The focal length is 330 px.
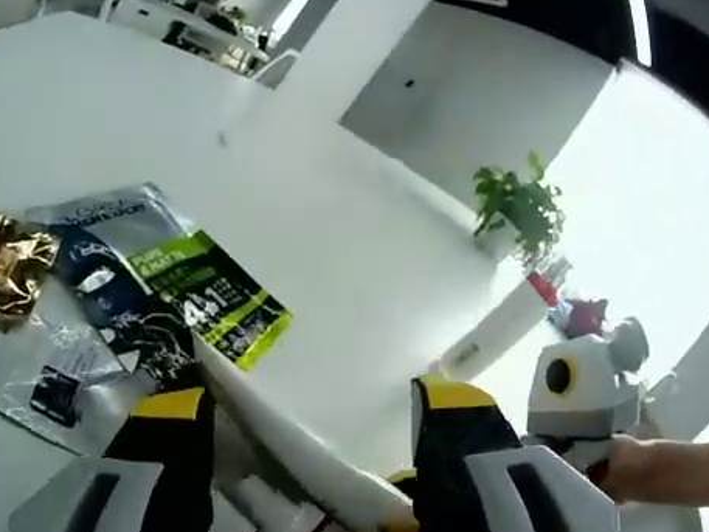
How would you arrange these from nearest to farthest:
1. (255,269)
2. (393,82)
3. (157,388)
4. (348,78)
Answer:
(157,388) → (255,269) → (348,78) → (393,82)

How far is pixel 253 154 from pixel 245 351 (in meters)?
0.32

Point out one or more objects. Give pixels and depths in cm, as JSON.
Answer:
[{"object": "green panel", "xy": [180, 304], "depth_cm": 17.1}, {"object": "red cap", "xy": [542, 286], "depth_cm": 25.3}, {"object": "potted plant", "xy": [520, 207], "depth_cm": 89.3}, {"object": "white table", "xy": [42, 140], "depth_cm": 16.2}]

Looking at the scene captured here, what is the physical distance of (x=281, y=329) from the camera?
0.22 meters

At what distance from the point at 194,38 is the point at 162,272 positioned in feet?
12.58

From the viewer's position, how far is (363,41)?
234.9 centimetres

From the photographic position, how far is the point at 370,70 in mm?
2595

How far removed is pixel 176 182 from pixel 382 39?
290.8 cm

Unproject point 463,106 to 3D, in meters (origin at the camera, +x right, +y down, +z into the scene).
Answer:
(1.048, -1.433, 2.669)

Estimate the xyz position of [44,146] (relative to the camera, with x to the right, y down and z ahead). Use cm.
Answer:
(-24.7, -9.0, 16.1)

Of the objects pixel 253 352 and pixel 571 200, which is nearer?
pixel 253 352

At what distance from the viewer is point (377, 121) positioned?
10.801 ft

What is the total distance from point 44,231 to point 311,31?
9.084 ft

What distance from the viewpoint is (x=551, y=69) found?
2107mm

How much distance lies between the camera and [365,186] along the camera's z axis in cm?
64.0

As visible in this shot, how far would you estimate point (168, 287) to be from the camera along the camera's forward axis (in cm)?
17.3

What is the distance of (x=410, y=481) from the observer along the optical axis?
0.506 ft

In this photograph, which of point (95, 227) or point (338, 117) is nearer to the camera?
point (95, 227)
